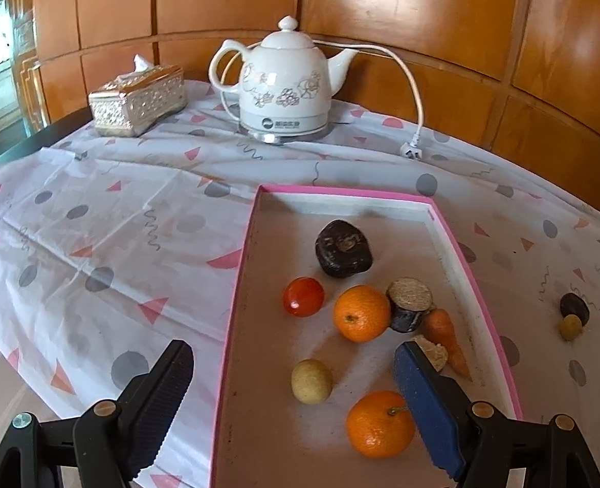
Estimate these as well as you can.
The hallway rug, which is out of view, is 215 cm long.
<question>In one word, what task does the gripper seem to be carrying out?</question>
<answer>Sorting</answer>
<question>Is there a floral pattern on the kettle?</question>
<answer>Yes, the kettle has a floral pattern on its side.</answer>
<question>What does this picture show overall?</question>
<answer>Dark gripper fingers reach over a shallow box of fruit- and vegetable-like items on a table with a patterned cloth, with a white kettle and a tissue box behind it.</answer>
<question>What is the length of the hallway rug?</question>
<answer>The hallway rug is 215 cm long.</answer>
<question>what is the distance from camera to the dark lumpy fruit at (342, 247) minus the distance to the small red tomato at (303, 296)
Don't use digits.</question>
<answer>four centimetres</answer>
<question>The silver embossed tissue box at (136, 99) is how far from the camera? Don't use digits.</question>
<answer>forty-six centimetres</answer>
<question>Judging by depth only, is the small yellow-green round fruit at (311, 380) nearer to the viewer than the point at (387, 134)?</question>
<answer>yes</answer>
